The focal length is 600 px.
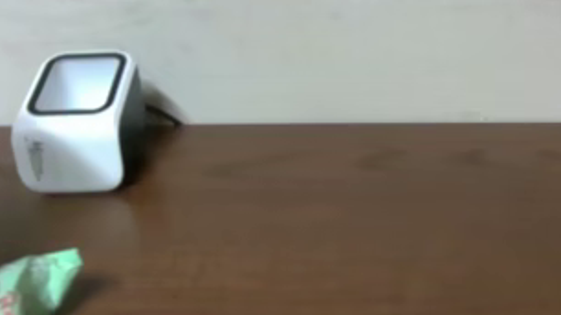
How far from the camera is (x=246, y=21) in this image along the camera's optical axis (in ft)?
1.89

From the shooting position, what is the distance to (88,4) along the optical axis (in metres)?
0.59

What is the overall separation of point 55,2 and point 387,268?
411 millimetres

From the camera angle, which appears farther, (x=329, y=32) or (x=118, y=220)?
(x=329, y=32)

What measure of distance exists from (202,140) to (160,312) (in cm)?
25.7

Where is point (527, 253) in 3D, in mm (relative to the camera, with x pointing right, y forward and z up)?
(167, 383, -65)

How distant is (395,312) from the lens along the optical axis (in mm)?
343

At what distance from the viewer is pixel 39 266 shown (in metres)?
0.36

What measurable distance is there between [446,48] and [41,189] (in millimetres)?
379

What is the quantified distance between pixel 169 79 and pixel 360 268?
0.32m

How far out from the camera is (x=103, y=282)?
399mm

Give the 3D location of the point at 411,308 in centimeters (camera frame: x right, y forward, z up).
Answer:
(7.9, 34.4, -9.1)

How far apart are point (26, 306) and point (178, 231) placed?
13.3 cm

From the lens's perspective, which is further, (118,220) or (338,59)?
(338,59)

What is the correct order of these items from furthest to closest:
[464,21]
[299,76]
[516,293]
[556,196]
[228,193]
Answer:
1. [299,76]
2. [464,21]
3. [228,193]
4. [556,196]
5. [516,293]

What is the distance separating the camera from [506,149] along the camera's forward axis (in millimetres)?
527

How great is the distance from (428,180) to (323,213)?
0.321 ft

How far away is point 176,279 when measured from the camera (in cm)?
39.5

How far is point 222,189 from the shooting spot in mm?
503

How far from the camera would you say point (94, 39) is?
0.60m

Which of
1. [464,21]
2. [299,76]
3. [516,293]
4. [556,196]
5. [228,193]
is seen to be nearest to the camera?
[516,293]

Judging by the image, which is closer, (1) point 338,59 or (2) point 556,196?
(2) point 556,196

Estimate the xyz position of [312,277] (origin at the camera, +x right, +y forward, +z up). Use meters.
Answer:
(0.022, 0.381, -0.078)
